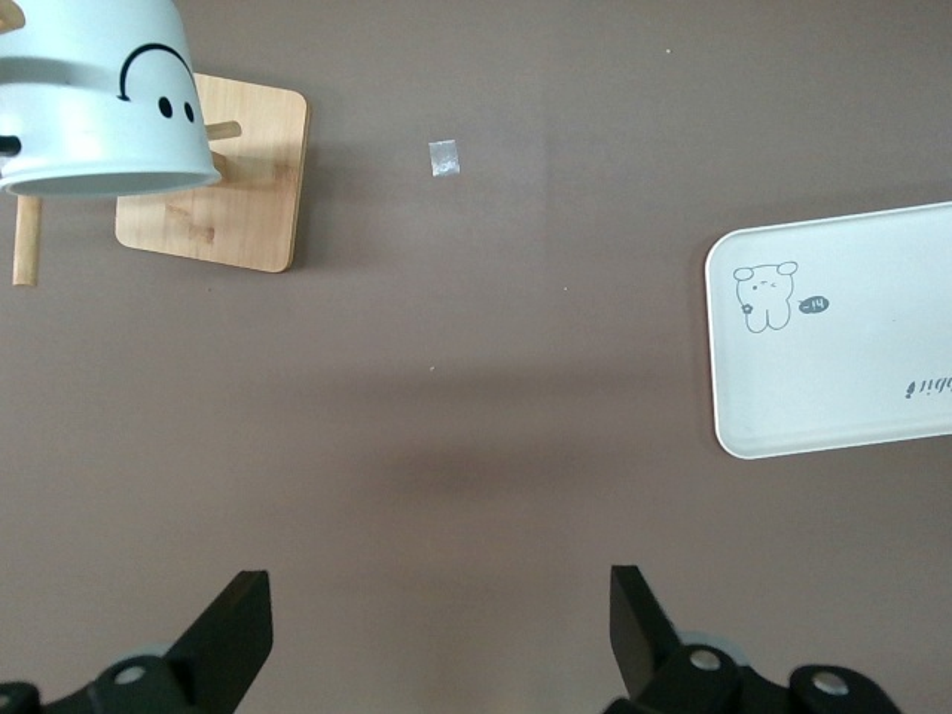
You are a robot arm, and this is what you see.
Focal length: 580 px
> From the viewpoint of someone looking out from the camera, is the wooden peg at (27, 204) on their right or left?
left
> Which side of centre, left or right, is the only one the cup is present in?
left
